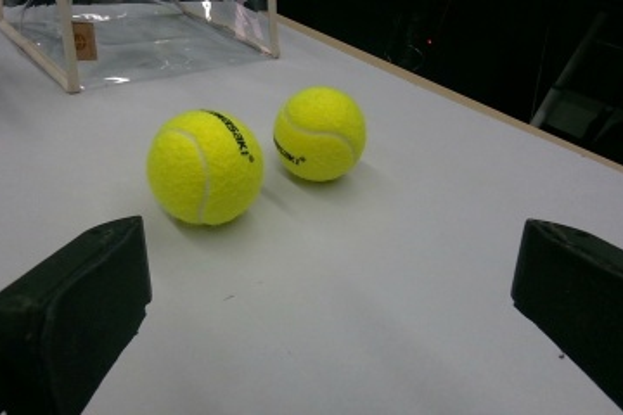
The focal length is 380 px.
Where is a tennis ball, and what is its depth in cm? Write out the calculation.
Position in the image: (206, 158)
Edge pixels: (147, 166), (262, 166)
Size in the image = 262 - 147 = 115 px
Actual size ≈ 6.1 cm
Distance from the camera = focal length × actual size / size in the image = 380 × 6.1 / 115 = 20.2 cm
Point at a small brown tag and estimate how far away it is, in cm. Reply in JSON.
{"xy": [83, 33], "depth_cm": 31.7}
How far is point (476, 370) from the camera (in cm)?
18.4
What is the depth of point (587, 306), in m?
0.071
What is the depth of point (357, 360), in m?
0.179
